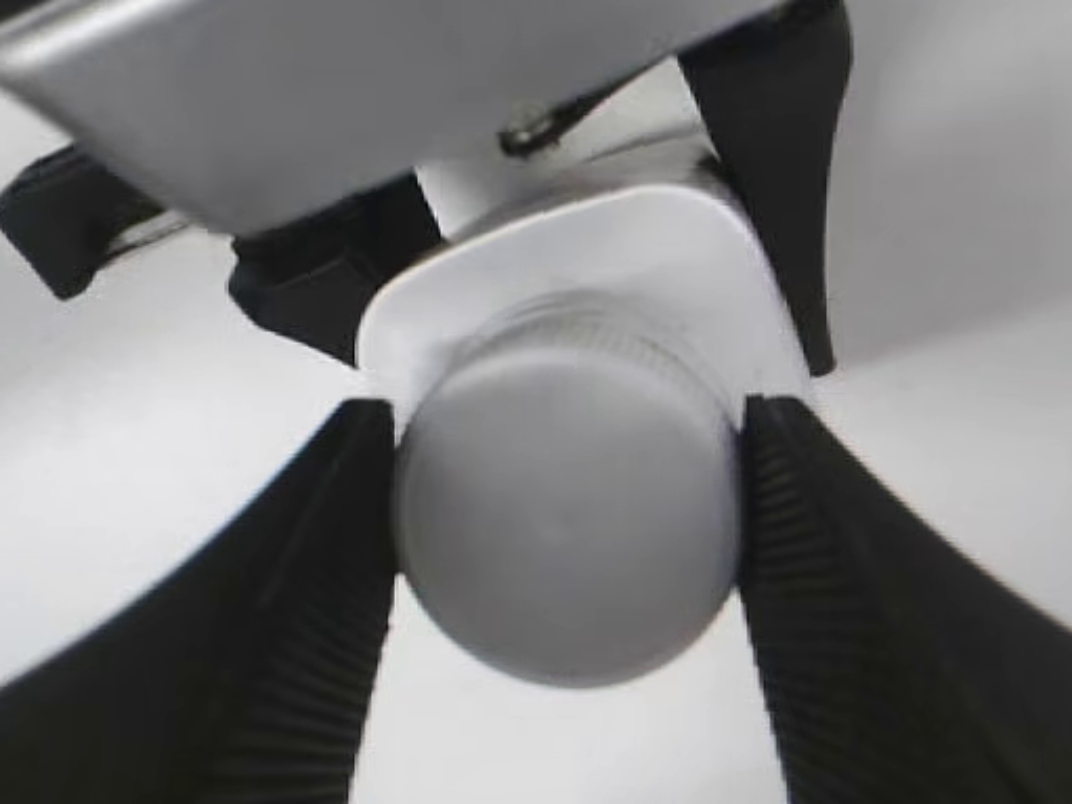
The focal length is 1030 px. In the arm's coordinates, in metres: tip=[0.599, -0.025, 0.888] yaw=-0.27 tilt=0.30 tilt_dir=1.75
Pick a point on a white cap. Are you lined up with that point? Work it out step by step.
White cap: at (567, 521)
Going straight down, the gripper lands at: (572, 478)
Error right in the picture ≈ 0.002 m
Error up in the picture ≈ 0.004 m
Picture right, in the arm's axes = (cos(yaw), sin(yaw)) = (cos(-0.27), sin(-0.27)) = (0.964, -0.267)
Picture up, in the arm's axes = (-sin(yaw), cos(yaw)) = (0.267, 0.964)
Move = error right * picture right + error up * picture up = 0.002 * (0.964, -0.267) + 0.004 * (0.267, 0.964) = (0.003, 0.003) m
New position = tip + move = (0.599, -0.025) + (0.003, 0.003) = (0.602, -0.022) m
Distance to move = sqrt(0.003^2 + 0.003^2) = 0.004 m
Lined up (within 0.02 m)? 0.004 < 0.02, so yes
